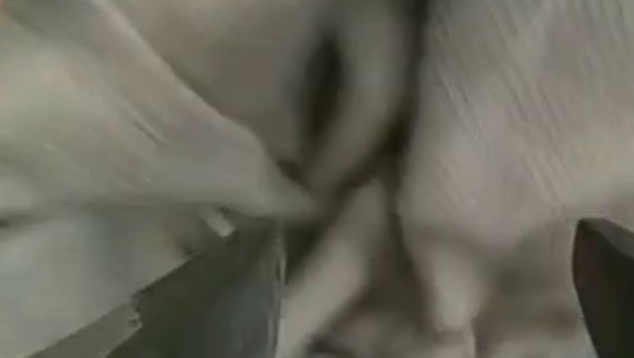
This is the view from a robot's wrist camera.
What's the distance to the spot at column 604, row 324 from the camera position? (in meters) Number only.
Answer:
0.098
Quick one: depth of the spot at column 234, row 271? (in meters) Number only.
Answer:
0.085
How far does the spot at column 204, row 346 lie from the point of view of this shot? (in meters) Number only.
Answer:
0.073
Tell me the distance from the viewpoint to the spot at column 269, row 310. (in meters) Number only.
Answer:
0.097
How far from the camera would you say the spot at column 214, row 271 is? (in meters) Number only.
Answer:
0.086
